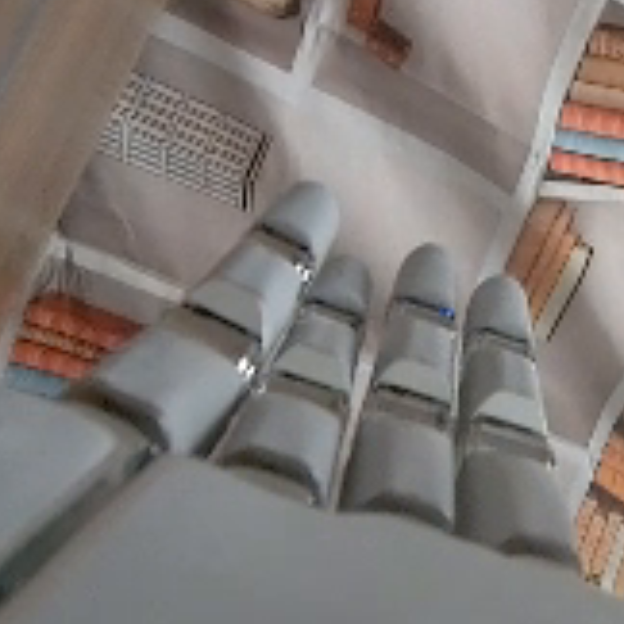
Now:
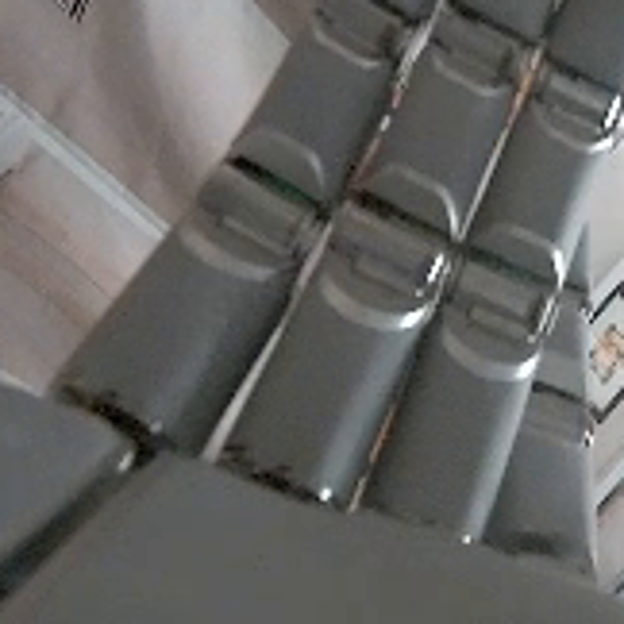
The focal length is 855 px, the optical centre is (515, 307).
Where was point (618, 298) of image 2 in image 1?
out of view
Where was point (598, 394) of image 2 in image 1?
out of view
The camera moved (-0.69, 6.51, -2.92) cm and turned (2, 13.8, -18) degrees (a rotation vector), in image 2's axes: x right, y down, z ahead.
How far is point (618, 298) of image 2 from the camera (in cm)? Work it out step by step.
In image 1: out of view, so can't triangulate
Depth ≈ 88.2 cm
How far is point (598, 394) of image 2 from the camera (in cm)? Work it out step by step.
In image 1: out of view, so can't triangulate
Depth ≈ 91.2 cm
